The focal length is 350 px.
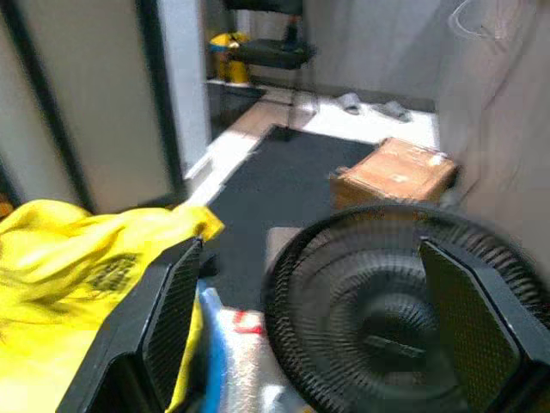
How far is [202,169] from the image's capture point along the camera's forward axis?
143.5cm

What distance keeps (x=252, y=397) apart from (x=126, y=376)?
63.7 cm

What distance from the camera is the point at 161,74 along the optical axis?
1.069 m

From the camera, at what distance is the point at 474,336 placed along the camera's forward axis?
3.13 inches

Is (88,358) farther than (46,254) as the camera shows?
No

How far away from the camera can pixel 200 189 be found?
1440 mm

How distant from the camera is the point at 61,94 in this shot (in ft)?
3.023

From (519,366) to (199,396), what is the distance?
13.29 inches

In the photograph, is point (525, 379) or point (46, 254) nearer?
point (525, 379)

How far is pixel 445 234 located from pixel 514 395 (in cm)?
31.3

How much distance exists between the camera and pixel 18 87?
82.7 centimetres

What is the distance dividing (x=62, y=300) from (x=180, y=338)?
0.396 meters

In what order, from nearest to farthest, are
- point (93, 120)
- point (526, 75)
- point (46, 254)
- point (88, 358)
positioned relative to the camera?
point (88, 358) → point (46, 254) → point (526, 75) → point (93, 120)

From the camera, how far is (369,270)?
0.402 metres

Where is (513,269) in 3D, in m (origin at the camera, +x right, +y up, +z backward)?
(0.233, -0.066, -0.341)

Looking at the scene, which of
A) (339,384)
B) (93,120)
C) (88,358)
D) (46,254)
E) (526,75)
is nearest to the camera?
(88,358)

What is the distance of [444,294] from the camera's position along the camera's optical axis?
95 millimetres

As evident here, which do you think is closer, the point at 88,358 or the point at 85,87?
the point at 88,358

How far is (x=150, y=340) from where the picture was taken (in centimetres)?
6.8

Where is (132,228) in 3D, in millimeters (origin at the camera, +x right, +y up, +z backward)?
(-174, -31, -422)

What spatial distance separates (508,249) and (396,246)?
4.07 inches

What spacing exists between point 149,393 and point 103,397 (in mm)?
12

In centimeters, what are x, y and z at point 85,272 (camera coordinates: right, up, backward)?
(-21.9, -8.0, -39.8)
